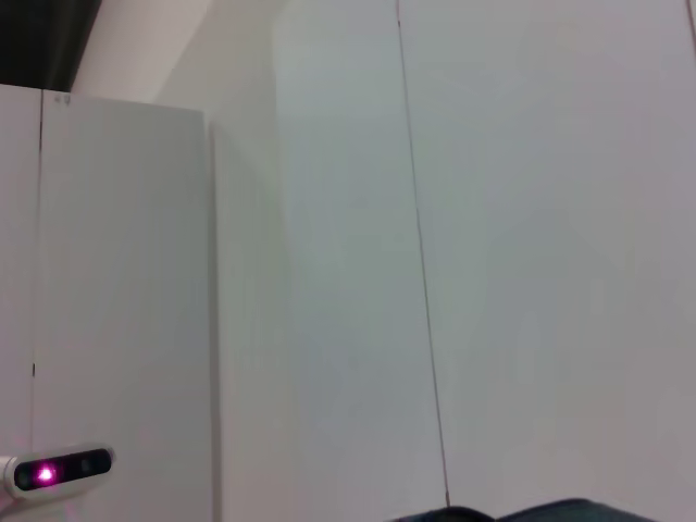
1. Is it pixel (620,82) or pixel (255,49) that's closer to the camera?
pixel (620,82)
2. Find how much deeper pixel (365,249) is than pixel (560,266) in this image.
approx. 30.3 centimeters
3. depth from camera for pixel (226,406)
approx. 150.3 centimeters
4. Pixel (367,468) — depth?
approx. 94.8 centimeters
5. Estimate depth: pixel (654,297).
approx. 58.1 centimeters
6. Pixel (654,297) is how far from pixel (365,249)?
approx. 46.3 centimeters
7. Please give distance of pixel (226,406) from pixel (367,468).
approx. 63.6 centimeters
